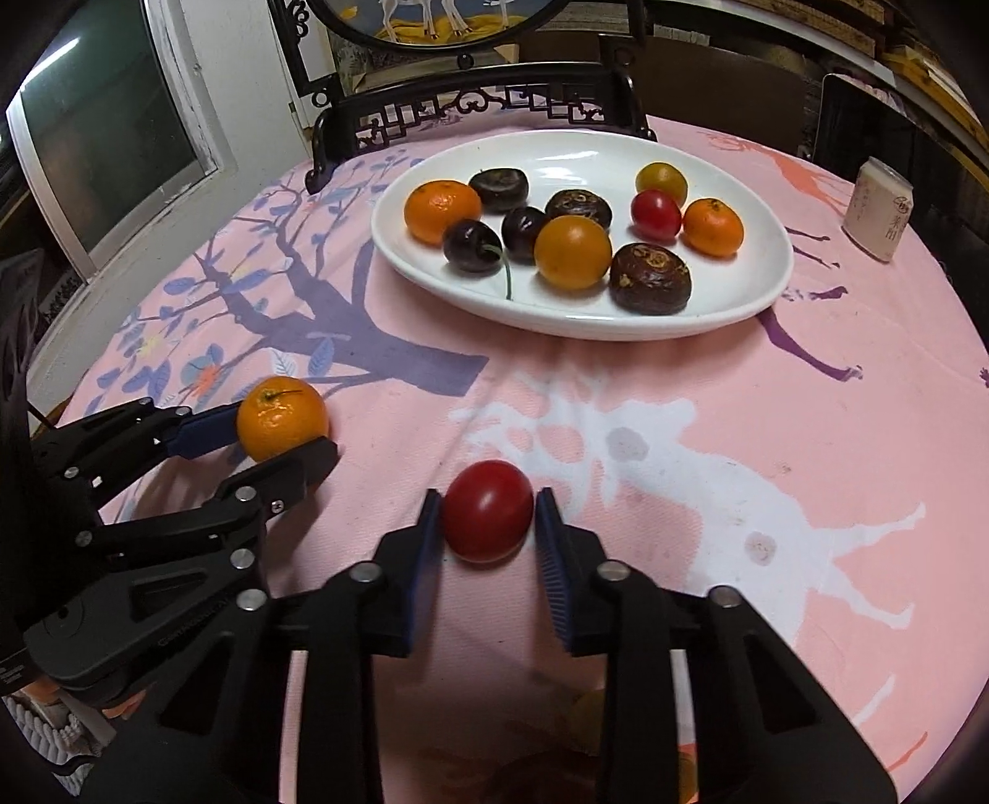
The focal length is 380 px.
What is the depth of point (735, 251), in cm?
17.5
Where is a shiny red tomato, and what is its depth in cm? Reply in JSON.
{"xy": [489, 511], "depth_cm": 10.9}
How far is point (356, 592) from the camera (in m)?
0.070
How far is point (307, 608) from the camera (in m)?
0.068
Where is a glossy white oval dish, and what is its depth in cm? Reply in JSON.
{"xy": [759, 291], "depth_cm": 13.8}
